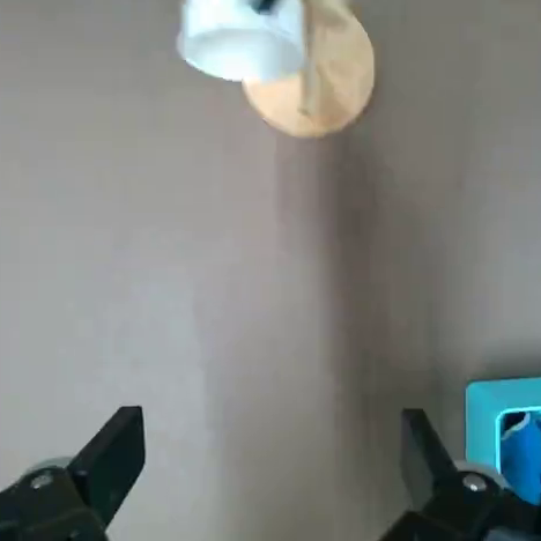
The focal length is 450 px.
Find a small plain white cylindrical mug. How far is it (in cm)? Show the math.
Position in the image: (229, 41)
Endpoints: (179, 34), (303, 34)
Size in the image = 303 - 179 = 124 px
True size ≈ 9.1 cm
Depth = focal length * true size / size in the image = 450 * 9.1 / 124 = 33.0 cm
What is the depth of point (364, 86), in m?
0.507
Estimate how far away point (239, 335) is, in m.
0.541
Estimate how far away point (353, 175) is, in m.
0.526
